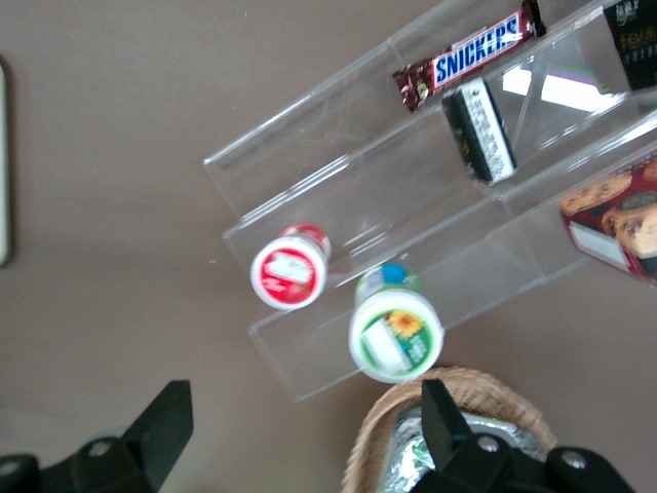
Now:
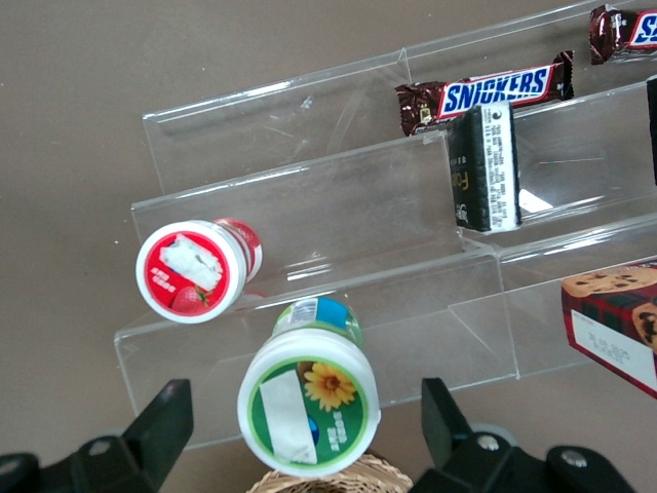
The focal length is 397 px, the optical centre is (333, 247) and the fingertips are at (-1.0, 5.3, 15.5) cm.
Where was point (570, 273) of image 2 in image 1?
[566, 191]
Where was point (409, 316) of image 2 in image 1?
[450, 257]
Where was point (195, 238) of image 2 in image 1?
[286, 251]
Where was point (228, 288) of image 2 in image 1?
[318, 277]
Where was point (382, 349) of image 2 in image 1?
[436, 287]
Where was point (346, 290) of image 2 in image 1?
[399, 254]
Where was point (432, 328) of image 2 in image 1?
[470, 261]
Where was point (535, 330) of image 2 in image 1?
[547, 242]
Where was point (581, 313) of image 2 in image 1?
[577, 223]
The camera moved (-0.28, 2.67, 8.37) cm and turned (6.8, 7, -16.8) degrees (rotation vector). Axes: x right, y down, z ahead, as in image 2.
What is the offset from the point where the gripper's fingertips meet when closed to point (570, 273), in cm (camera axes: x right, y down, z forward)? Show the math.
Same point in image 1: (566, 191)
Lens distortion: small
With the camera's turn undone = (566, 191) rotated by (-6.8, -7, 16.8) degrees = (505, 298)
Parallax in x = 505 - 570 = -65 px
Pixels from centre = 505 - 333 = 172 px
Depth = (focal length × move right - pixels from centre × move ahead) / parallax = (397 × (-0.28) - 172 × 8.37) / (-65) = (-111.16 - 1439.64) / (-65) = -1550.8 / (-65) = 23.9 cm
Right of the camera ≈ 14.5 cm
Down from the camera ≈ 1.6 cm
From the fingertips = (right, down, depth) - fingertips = (14.5, 1.6, 23.9) - (-1.0, 5.3, 15.5) = (15.5, -3.7, 8.4) cm
Is that point where the fingertips would close? no
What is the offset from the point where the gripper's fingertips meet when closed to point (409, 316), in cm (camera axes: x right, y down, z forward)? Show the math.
Same point in image 1: (450, 257)
Lens distortion: small
With the camera's turn undone = (450, 257) rotated by (-6.8, -7, 16.8) degrees = (386, 329)
Parallax in x = 386 - 409 = -23 px
Pixels from centre = 386 - 333 = 53 px
Depth = (focal length × move right - pixels from centre × move ahead) / parallax = (397 × (-0.28) - 53 × 8.37) / (-23) = (-111.16 - 443.61) / (-23) = -554.77 / (-23) = 24.1 cm
Right of the camera = (x - centre x) × depth / focal length = (409 - 333) × 24.1 / 397 = 4.6 cm
Down from the camera = (y - centre y) × depth / focal length = (316 - 247) × 24.1 / 397 = 4.2 cm
From the fingertips = (right, down, depth) - fingertips = (4.6, 4.2, 24.1) - (-1.0, 5.3, 15.5) = (5.6, -1.1, 8.6) cm
Is that point where the fingertips would close? no
